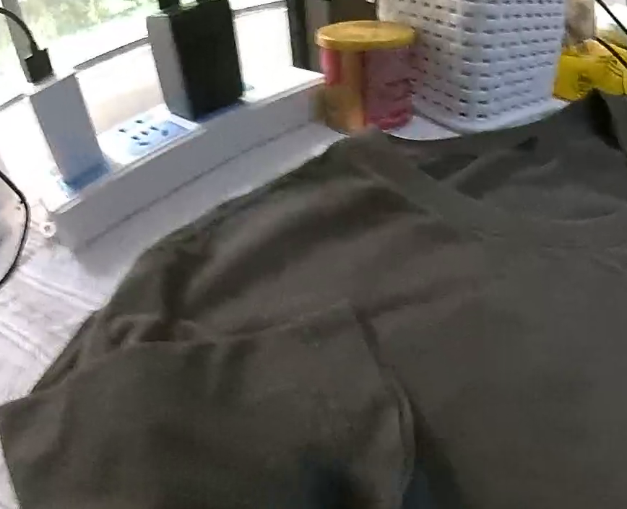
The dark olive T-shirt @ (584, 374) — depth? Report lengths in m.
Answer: 0.122
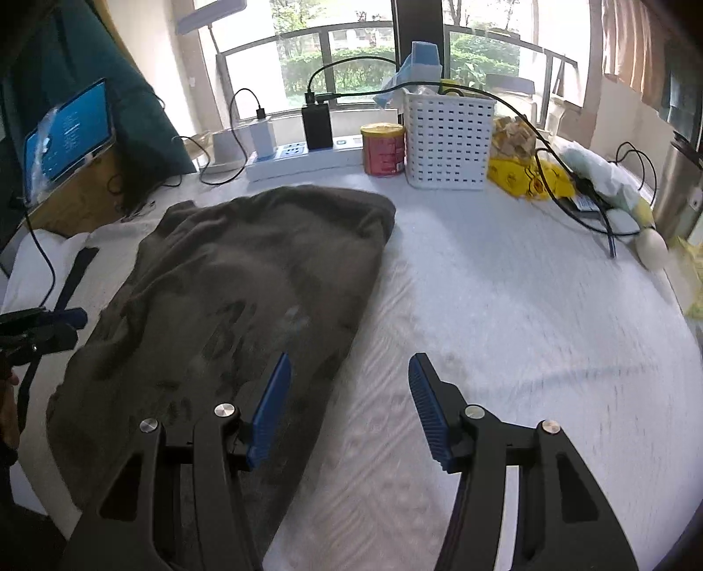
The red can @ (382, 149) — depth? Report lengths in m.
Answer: 0.281
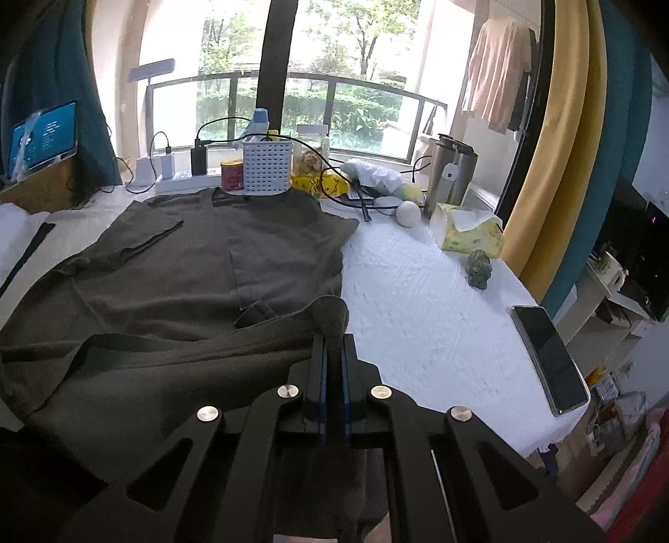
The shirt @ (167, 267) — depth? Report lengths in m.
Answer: 0.275
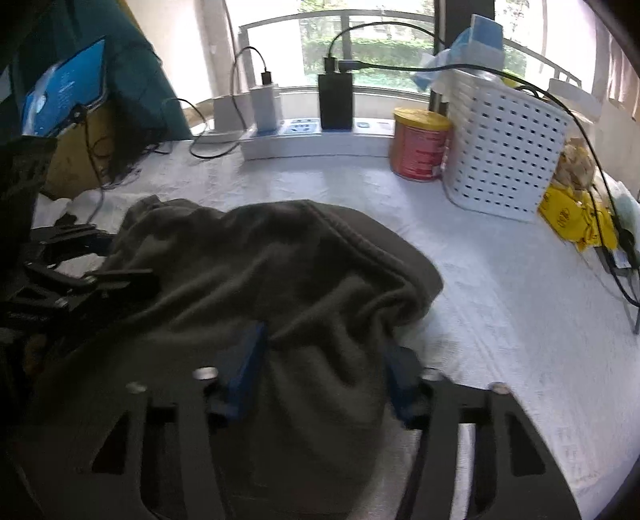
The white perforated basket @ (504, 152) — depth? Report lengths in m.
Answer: 0.125
